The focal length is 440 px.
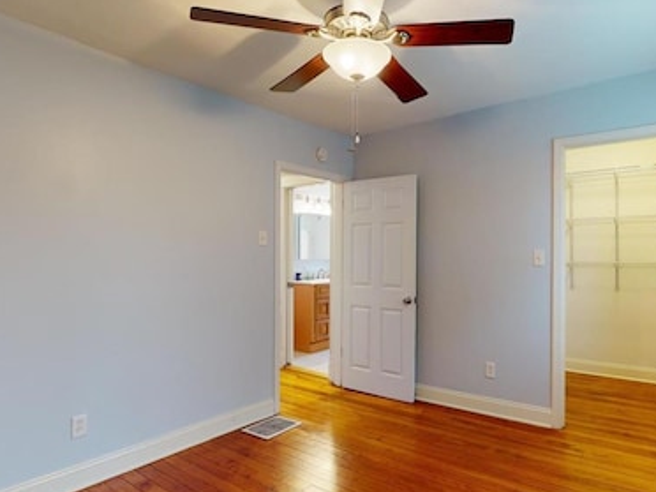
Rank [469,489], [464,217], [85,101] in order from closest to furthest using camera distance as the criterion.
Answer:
[469,489] < [85,101] < [464,217]

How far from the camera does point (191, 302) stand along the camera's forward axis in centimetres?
307

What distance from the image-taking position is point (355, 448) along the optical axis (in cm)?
280

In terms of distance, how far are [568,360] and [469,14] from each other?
3788mm

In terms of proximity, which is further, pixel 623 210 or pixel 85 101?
pixel 623 210

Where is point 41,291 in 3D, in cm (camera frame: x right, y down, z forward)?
(-142, 24, 247)

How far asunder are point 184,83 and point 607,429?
370cm

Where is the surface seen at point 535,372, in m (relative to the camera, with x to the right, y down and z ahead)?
(1.52, 0.93, 3.04)

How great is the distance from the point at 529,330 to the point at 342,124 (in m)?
2.28

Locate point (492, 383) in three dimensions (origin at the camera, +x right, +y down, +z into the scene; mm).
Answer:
(1288, 1063, 3268)

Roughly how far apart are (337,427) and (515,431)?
1.25 metres

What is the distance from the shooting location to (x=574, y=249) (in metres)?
4.36

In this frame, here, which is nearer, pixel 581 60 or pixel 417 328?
pixel 581 60

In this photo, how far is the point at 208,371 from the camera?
3.15 metres

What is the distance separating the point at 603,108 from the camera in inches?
108

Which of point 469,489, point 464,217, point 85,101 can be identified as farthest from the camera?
point 464,217

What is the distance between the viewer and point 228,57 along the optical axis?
2659mm

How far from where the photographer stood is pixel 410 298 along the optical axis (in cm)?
366

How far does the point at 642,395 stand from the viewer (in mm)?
3484

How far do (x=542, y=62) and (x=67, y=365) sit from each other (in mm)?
3145

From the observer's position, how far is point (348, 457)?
2.68 meters

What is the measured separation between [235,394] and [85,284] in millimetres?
1262

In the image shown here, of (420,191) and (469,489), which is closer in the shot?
(469,489)
